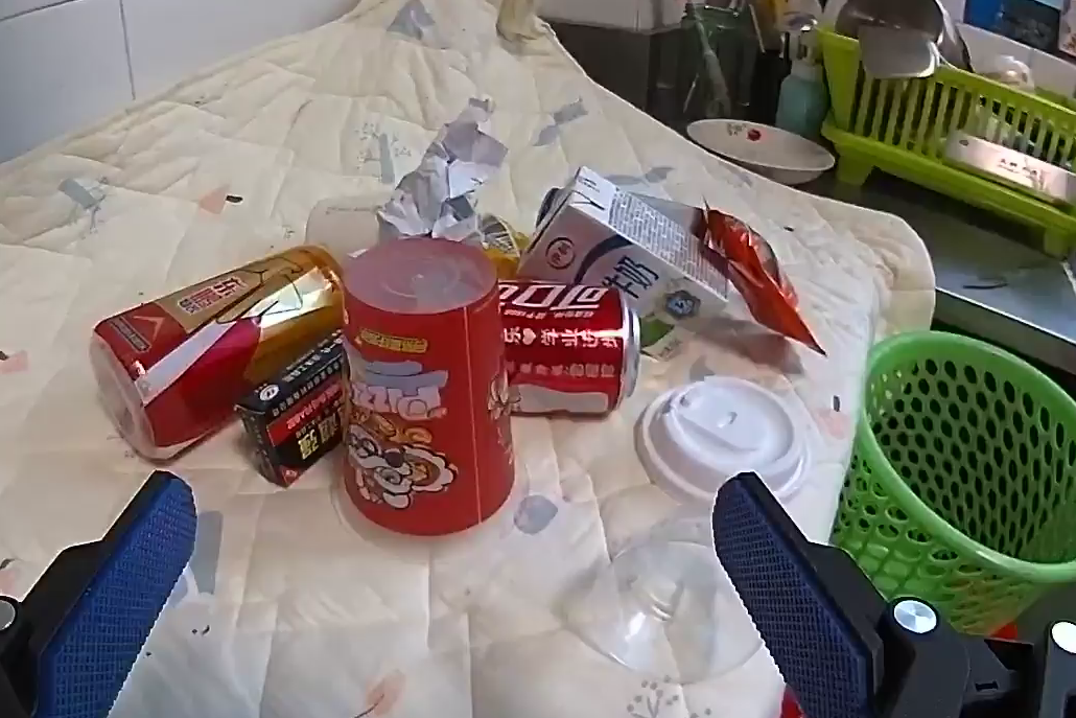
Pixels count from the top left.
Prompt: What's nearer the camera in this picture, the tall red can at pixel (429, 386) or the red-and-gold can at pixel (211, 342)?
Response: The tall red can is closer.

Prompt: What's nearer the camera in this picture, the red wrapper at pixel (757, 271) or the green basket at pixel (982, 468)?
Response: The red wrapper is closer.

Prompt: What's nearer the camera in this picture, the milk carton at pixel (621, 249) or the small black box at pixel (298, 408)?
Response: The small black box is closer.

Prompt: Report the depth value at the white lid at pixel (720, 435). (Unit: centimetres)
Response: About 29.1 cm.

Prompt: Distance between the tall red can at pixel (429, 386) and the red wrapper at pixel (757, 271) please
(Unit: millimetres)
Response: I get 215 mm.

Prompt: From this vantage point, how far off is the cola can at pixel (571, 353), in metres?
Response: Roughly 0.297 m.

